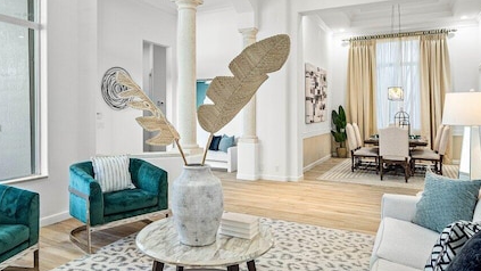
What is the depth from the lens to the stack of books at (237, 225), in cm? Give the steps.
Opposite edges: (220, 222), (258, 229)
True size parallel to the image plane ≈ 23.2 cm
Apparent size = √((258 − 220)² + (229 − 222)²) = 39 px
Focal length ≈ 360 px
Depth = focal length × true size ÷ apparent size = 360 × 23.2 ÷ 39 = 214.2 cm
